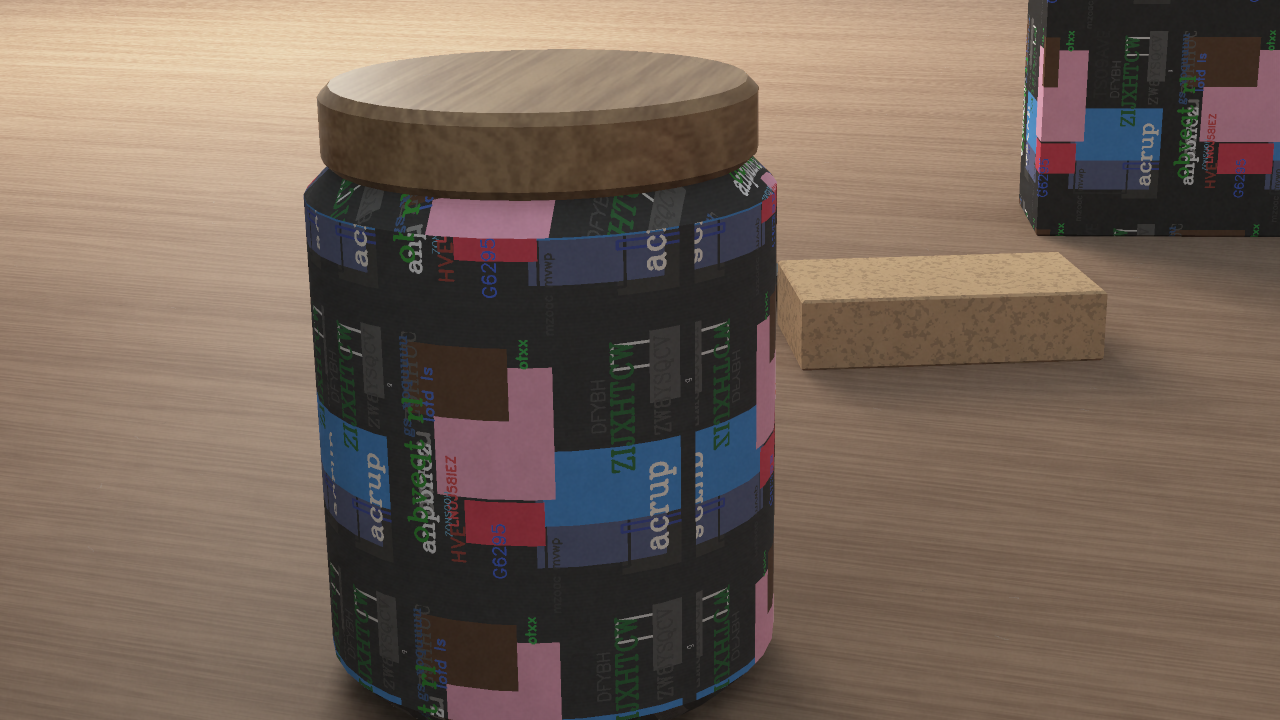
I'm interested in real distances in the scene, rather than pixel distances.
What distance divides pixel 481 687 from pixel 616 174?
0.314 feet

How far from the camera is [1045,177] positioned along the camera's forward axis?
0.71 meters

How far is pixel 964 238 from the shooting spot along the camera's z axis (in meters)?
0.72

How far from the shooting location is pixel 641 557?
334 millimetres

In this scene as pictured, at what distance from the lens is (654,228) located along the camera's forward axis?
318mm

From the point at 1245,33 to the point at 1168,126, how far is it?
4.3cm

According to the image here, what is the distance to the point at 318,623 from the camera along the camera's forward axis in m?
0.40

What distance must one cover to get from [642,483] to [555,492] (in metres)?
0.02

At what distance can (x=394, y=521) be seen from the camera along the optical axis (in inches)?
13.26

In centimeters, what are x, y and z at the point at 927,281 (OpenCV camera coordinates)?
(8.7, -2.4, 57.3)

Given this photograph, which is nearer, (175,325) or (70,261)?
(175,325)

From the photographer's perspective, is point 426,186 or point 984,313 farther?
point 984,313

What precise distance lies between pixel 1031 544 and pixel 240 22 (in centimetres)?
108.2

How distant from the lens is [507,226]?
31.4cm

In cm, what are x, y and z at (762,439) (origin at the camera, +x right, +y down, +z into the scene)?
(2.3, 1.5, 35.2)

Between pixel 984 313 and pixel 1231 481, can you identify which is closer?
pixel 1231 481

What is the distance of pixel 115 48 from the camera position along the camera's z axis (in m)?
1.27
